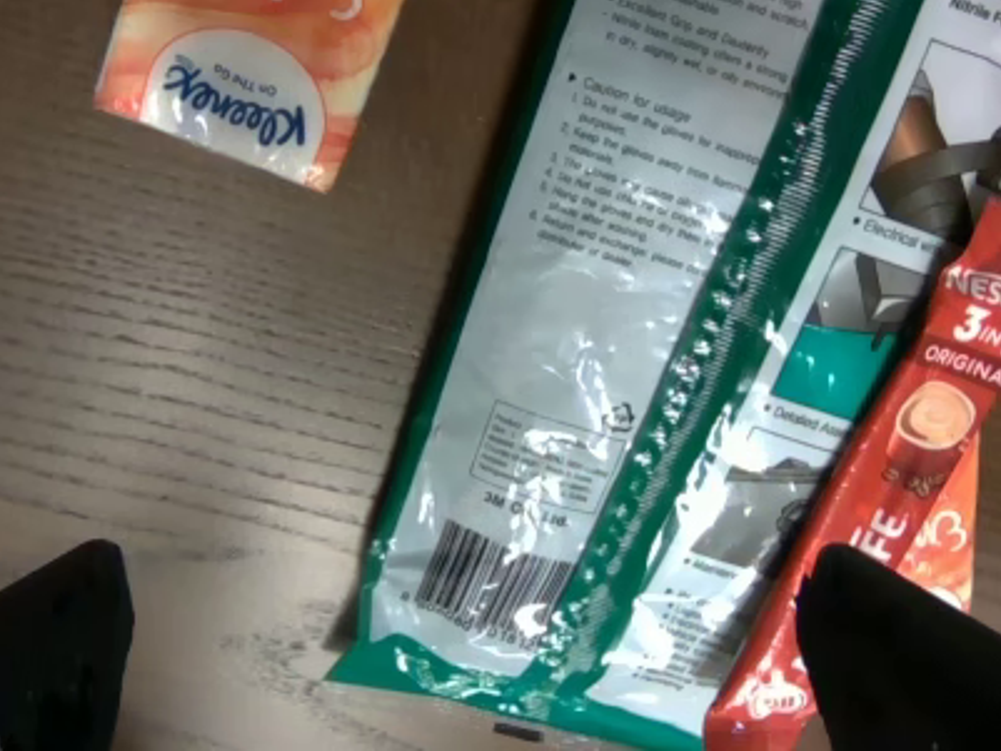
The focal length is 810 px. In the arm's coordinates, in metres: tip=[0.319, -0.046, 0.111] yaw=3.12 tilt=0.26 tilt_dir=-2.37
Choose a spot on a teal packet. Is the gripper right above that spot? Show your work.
Teal packet: pixel (715, 240)
Where the gripper would land: (367, 307)
Gap right in the image ≈ 0.078 m
Gap up in the image ≈ 0.023 m
Image right, in the arm's axes = (cos(yaw), sin(yaw)) = (cos(3.12), sin(3.12)) = (-1.000, 0.022)
Image up, in the arm's axes = (-sin(yaw), cos(yaw)) = (-0.022, -1.000)
Move = gap right × image right + gap up × image up = 0.078 × (-1.000, 0.022) + 0.023 × (-0.022, -1.000) = (-0.079, -0.021) m
Target = tip + move = (0.319, -0.046) + (-0.079, -0.021) = (0.240, -0.067) m
Distance to move = √((-0.079)² + (-0.021)²) = 0.082 m
Lined up (within 0.02 m)? 0.082 ≥ 0.02, so no
